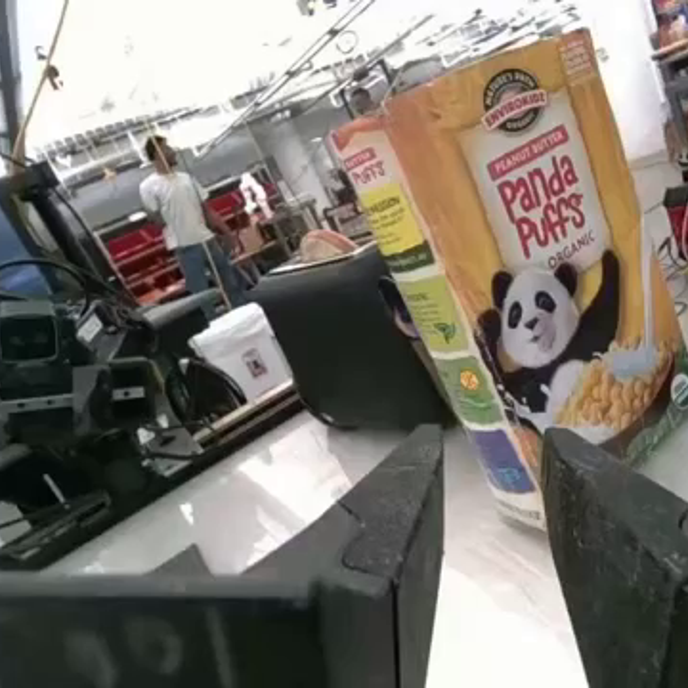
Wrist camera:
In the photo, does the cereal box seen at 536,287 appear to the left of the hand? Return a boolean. false
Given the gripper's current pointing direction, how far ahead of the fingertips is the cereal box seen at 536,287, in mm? around 251 mm
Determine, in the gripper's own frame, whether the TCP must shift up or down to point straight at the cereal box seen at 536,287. down
